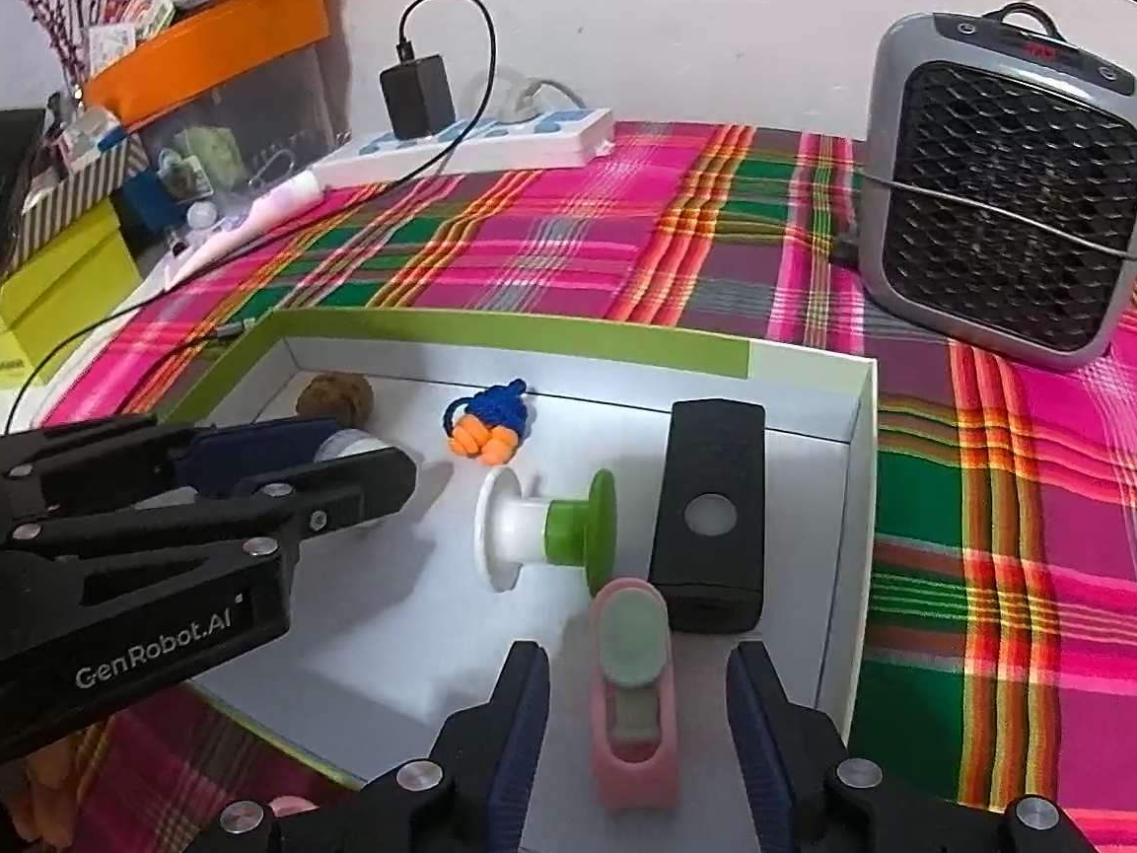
Is the box at (397, 639) to the left or right of the pink holder at (633, 764) in the image?
left
Look at the grey fan heater: is the box at (397, 639) to its left or its right in the photo?
left
Considering only the image's vertical axis, to reach the grey fan heater, which way does the pink holder at (633, 764) need to move?
up
To reach the box at (397, 639), which vertical direction in the picture must the grey fan heater travel?
down
Check this for me: is the pink holder at (633, 764) narrower than 2 inches? Return a boolean.
true
